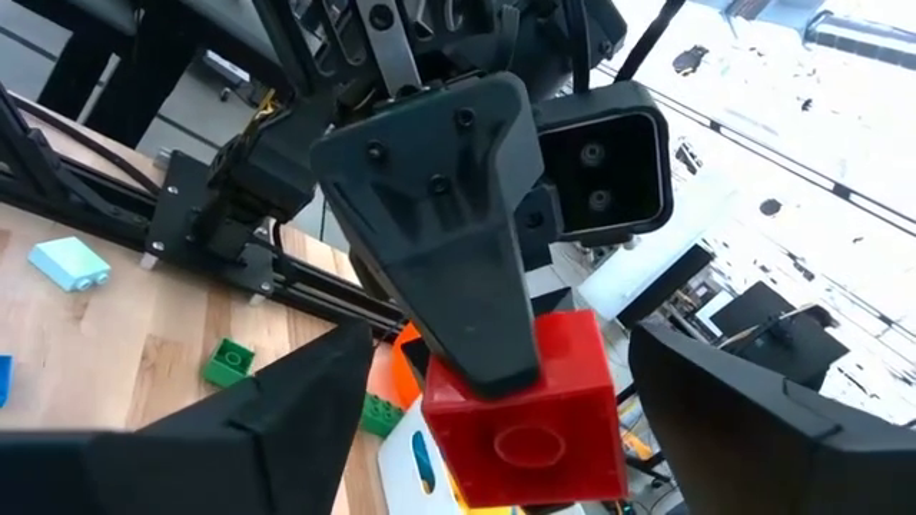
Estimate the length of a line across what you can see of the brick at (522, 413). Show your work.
Real size ≈ 3.3 cm
Opposite edges: (428, 427), (618, 400)
Size in pixels = √((618 - 428)² + (427 - 400)²) = 192 px
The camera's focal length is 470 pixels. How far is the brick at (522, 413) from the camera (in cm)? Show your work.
Depth = focal length · real size / size in pixels = 470 · 3.3 / 192 = 8.1 cm
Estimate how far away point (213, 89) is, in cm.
325.4
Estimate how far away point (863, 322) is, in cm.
388.4
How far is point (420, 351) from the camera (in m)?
0.144
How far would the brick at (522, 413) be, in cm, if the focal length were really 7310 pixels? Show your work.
Depth = focal length · real size / size in pixels = 7310 · 3.3 / 192 = 125.6 cm
